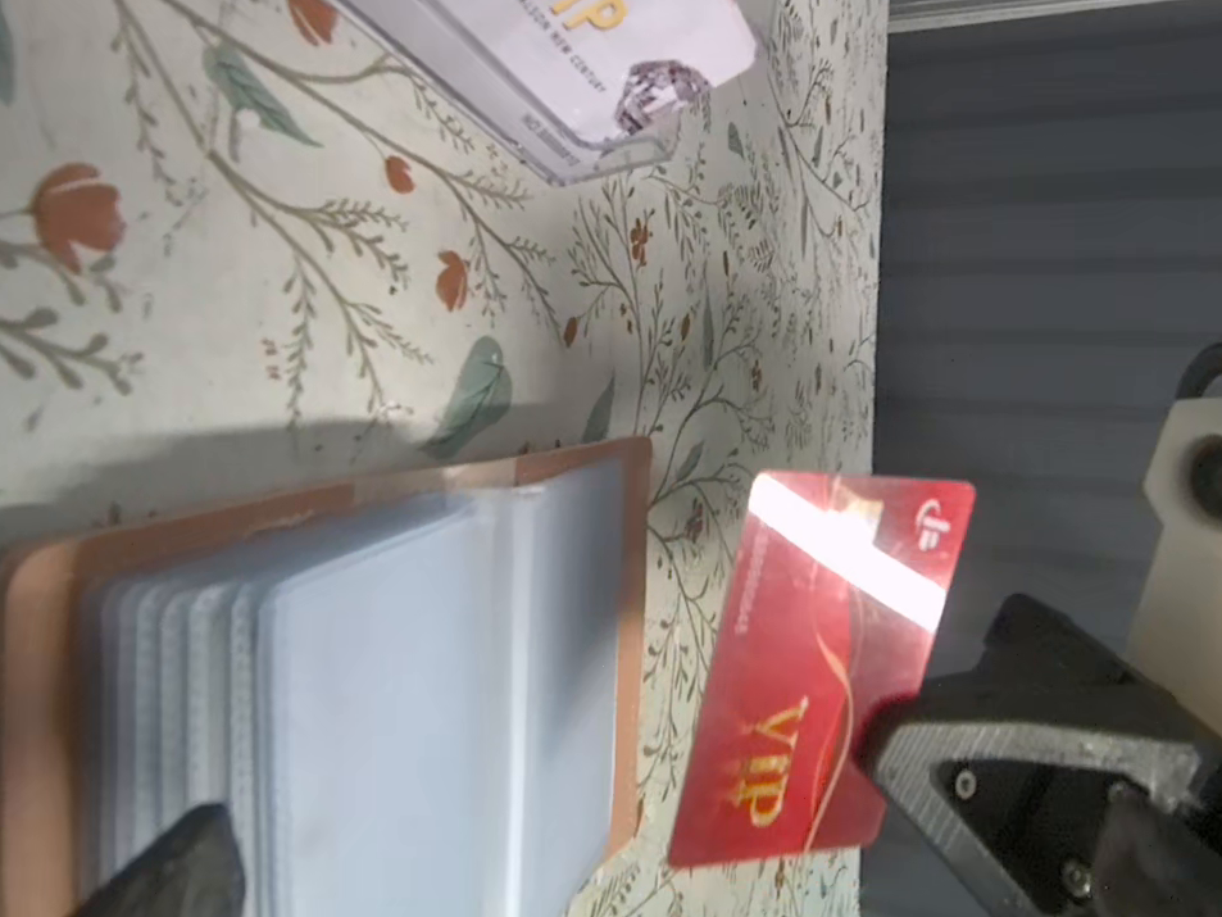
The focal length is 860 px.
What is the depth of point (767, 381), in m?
0.405
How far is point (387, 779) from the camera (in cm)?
13.1
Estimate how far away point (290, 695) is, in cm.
11.0
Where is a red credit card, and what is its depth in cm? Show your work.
Position in the image: (820, 664)
Edge pixels: (779, 858), (867, 475)
Size in the image = sqrt((867 - 779)^2 + (858 - 475)^2) = 393 px
Physical size ≈ 8.4 cm
Distance = focal length * physical size / size in the image = 860 * 8.4 / 393 = 18.4 cm
